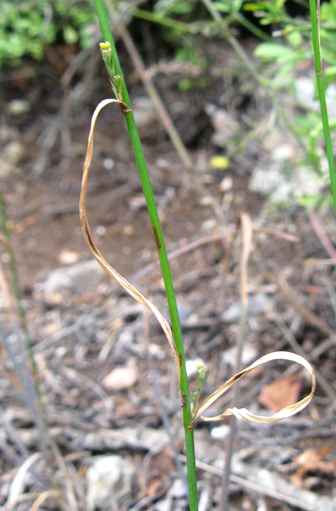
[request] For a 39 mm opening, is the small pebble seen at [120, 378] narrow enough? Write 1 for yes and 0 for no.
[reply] 1
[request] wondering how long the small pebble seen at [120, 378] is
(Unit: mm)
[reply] 26
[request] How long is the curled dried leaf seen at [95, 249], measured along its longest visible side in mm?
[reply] 109
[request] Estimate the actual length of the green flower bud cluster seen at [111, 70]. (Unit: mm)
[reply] 21
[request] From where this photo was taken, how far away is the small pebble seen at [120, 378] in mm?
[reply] 462
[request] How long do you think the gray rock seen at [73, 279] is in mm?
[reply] 58
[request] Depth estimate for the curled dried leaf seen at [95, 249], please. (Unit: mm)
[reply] 243
